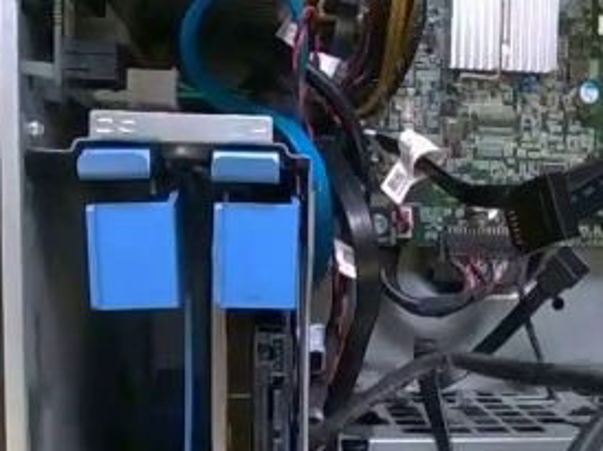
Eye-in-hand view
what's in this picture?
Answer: it's the inside of an open desktop computer, with blue plastic latches on the left, a green circuit board with a silver heatsink at the top right, and lots of cables in between.
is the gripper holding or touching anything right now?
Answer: nothing that i can see
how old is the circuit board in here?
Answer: i can't tell its age from a photo.
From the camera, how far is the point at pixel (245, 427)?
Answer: 22.2 centimetres
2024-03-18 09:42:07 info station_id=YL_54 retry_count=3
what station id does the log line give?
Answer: the station id is YL_54.
